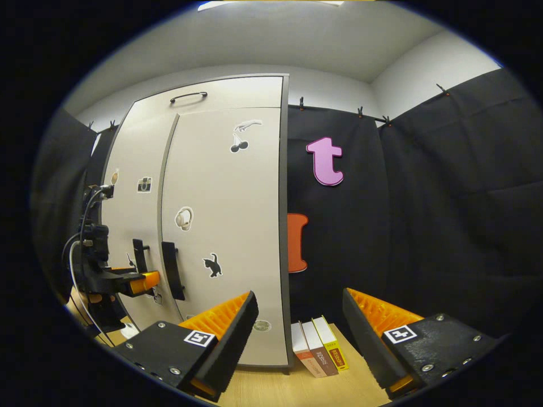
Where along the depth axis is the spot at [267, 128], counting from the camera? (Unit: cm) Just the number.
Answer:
36.1
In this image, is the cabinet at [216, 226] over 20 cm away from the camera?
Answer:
yes
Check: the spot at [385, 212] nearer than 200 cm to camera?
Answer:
yes
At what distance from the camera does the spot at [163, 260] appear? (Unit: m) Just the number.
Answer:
0.303
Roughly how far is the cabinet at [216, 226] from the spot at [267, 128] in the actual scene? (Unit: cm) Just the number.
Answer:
25.2
